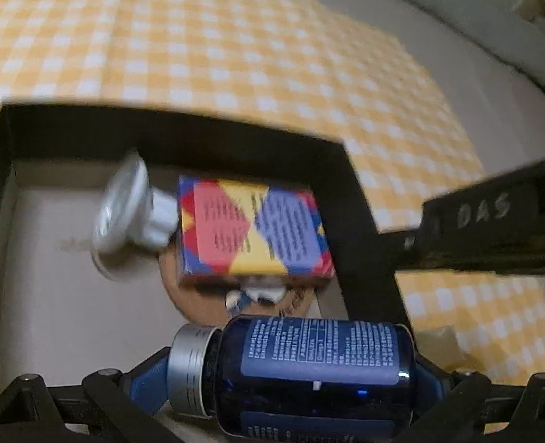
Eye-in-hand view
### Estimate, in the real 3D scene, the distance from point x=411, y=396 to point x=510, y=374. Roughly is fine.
I'd say 0.26 meters.

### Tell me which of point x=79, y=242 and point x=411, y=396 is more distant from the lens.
Point x=79, y=242, I'd say.

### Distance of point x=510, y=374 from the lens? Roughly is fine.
Looks like 0.28 meters.

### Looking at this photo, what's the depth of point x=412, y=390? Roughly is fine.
That's 0.11 meters.

